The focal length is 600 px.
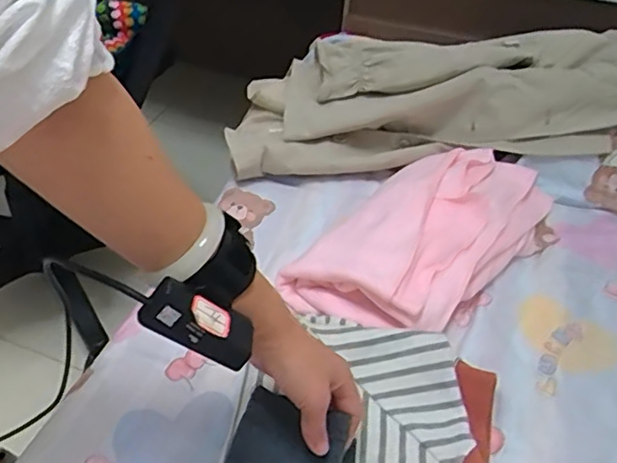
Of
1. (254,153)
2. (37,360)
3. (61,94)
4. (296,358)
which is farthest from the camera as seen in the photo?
(37,360)

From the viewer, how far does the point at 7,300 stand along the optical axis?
114.5 centimetres

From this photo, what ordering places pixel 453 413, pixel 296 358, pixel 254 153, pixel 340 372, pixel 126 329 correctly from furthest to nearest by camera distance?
pixel 254 153 → pixel 126 329 → pixel 453 413 → pixel 340 372 → pixel 296 358

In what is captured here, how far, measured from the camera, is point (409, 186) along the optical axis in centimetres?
77.4

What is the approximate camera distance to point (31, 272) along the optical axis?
1157 mm

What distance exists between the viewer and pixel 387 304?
0.614 m

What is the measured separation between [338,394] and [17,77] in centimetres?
34.9

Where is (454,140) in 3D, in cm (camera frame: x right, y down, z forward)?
(20.1, -12.6, 84.7)

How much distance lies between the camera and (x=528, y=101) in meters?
0.844

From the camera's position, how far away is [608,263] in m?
0.802

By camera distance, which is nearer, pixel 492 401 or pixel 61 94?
pixel 61 94

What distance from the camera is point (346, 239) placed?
69.4 cm

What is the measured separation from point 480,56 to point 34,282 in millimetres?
908

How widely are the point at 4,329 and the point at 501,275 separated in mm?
912

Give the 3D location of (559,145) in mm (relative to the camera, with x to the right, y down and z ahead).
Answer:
(344, -119, 852)

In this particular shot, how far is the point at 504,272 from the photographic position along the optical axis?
0.725m

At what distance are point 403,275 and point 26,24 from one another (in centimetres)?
45.2

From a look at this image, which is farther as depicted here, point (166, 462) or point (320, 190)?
point (320, 190)

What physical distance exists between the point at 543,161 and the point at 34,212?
0.878 metres

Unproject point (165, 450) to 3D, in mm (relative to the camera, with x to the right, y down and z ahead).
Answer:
(-128, 196, 536)

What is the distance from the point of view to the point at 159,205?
344 millimetres

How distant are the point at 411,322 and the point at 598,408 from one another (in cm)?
19.4

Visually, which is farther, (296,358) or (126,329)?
(126,329)
